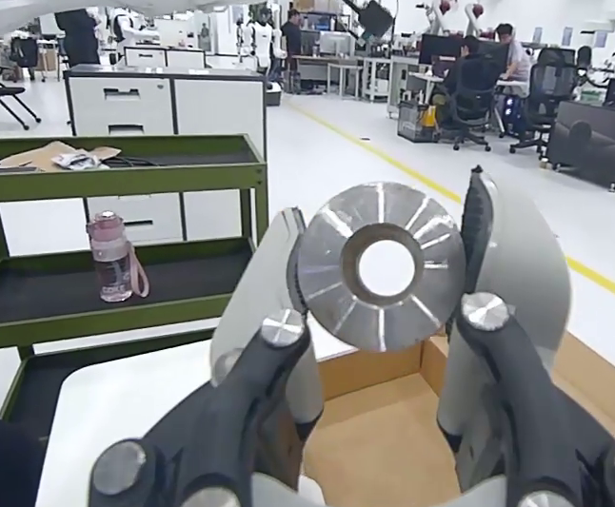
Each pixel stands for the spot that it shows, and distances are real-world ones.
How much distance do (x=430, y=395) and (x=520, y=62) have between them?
4.462m

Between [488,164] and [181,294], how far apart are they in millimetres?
3017

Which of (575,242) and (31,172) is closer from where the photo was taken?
(31,172)

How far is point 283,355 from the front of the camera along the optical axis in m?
0.088

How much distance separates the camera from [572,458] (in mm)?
62

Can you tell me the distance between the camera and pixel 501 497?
61 millimetres

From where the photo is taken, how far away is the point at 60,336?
107.4 centimetres

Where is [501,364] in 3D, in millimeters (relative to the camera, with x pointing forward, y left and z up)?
(77, -33, -20)

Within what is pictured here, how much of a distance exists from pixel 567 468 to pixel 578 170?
371.7 cm

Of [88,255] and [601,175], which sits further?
[601,175]

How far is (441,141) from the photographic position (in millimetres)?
4314

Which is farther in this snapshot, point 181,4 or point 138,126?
point 138,126

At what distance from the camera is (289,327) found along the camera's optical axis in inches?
3.63

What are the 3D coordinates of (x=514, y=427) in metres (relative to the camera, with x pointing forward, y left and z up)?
(0.068, -0.032, -0.027)

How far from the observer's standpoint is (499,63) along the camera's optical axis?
3.876m

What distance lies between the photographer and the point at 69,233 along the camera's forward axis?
238.8 cm

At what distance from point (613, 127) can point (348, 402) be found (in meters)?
3.116
